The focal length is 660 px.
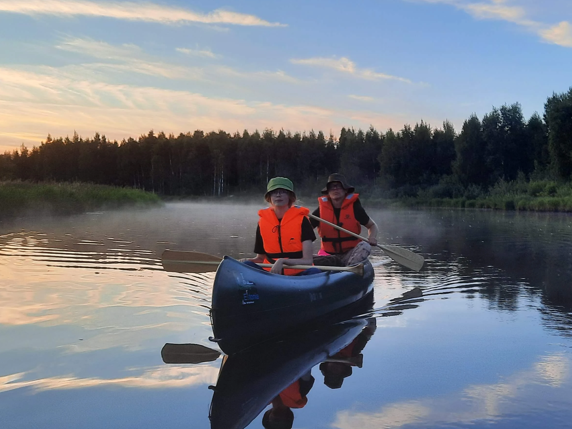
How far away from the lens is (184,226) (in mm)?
24914

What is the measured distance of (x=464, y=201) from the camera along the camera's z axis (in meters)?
49.2

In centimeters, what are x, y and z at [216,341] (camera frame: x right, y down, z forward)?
(-65, 120, 631)

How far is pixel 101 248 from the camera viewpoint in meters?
14.7

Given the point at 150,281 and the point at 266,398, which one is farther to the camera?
the point at 150,281

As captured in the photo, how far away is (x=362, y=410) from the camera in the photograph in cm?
428

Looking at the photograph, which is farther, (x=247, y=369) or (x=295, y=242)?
(x=295, y=242)

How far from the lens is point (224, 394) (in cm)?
475

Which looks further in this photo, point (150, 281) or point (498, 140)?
point (498, 140)

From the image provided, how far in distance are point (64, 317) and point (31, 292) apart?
1.83m

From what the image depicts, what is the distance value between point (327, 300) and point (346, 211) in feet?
6.84

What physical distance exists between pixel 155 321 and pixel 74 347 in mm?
1220

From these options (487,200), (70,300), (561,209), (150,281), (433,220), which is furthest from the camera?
(487,200)

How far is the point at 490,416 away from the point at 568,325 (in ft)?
10.5

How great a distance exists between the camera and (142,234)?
784 inches

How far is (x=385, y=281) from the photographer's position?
33.8 ft

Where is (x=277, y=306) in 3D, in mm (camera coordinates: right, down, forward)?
(-78, 861, 6224)

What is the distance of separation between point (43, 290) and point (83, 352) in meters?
3.46

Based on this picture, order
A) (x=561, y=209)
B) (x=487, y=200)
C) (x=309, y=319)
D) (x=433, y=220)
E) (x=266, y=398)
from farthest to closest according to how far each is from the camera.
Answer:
1. (x=487, y=200)
2. (x=561, y=209)
3. (x=433, y=220)
4. (x=309, y=319)
5. (x=266, y=398)

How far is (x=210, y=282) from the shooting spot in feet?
33.2

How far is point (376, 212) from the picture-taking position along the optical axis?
42732 millimetres

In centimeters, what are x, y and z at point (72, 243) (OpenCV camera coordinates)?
(-494, 68, 1591)

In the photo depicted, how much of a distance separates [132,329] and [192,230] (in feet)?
51.5
